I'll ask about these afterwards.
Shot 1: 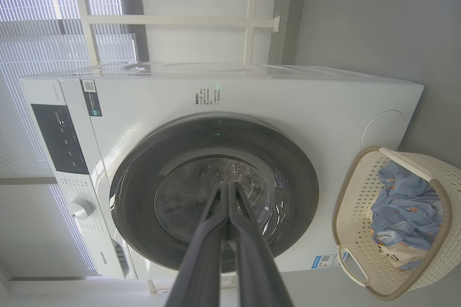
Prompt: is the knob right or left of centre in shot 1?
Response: left

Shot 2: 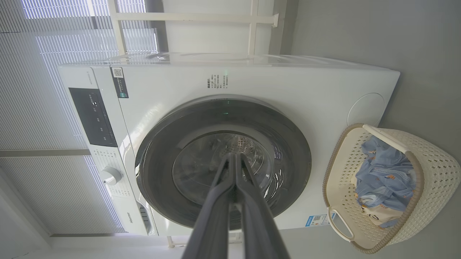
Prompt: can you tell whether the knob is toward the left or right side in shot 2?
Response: left

